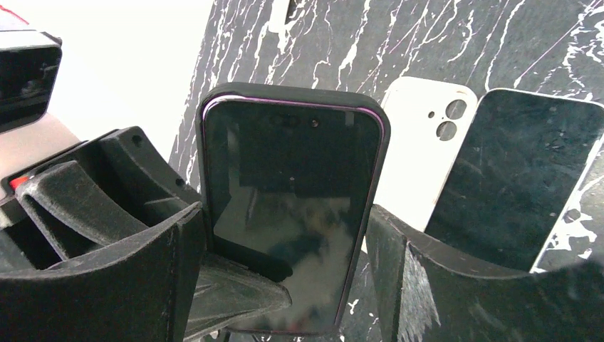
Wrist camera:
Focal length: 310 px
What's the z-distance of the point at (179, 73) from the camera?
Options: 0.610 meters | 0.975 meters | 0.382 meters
0.610 meters
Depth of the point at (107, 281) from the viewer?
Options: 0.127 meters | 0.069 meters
0.069 meters
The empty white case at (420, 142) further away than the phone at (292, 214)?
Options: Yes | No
Yes
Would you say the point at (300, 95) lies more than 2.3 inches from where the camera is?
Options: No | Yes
Yes
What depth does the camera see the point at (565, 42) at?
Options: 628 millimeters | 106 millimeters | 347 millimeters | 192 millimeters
192 millimeters
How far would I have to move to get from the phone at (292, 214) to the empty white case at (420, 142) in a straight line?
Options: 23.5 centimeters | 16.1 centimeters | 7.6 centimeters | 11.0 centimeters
16.1 centimeters
